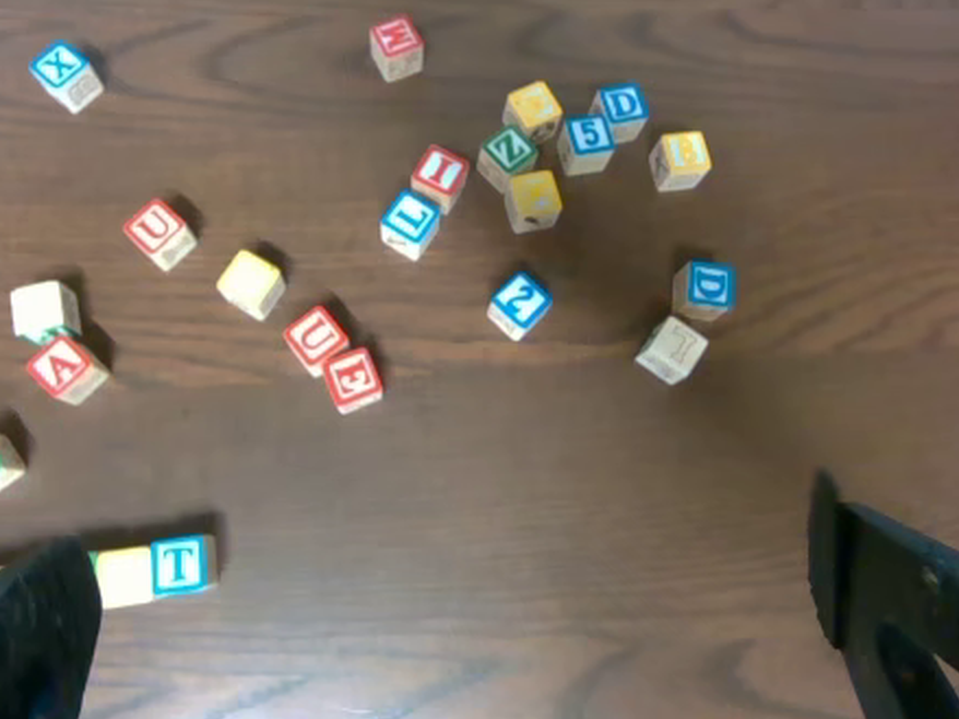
left/right shift for the blue-faced cube at (x=411, y=219):
Left: 22mm.
end effector to the blue-faced cube at (x=411, y=219) axial:
387mm.
the blue-edged cube at (x=518, y=309) along-axis distance ahead of gripper:
352mm.
lateral move to align with the blue-edged cube at (x=518, y=309):
Right: 48mm.
